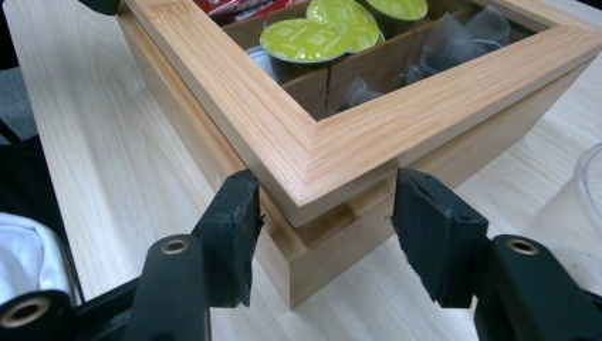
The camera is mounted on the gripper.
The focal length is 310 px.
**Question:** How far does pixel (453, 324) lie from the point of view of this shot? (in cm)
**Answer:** About 16.4 cm.

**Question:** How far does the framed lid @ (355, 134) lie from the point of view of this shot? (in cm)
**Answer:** About 9.2 cm.

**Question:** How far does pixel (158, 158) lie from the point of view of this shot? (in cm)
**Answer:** About 22.5 cm.

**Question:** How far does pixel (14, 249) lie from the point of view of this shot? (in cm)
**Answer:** About 18.7 cm.

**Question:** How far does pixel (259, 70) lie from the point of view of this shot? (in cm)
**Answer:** About 11.2 cm.

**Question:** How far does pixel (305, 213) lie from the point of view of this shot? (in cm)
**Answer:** About 8.0 cm.

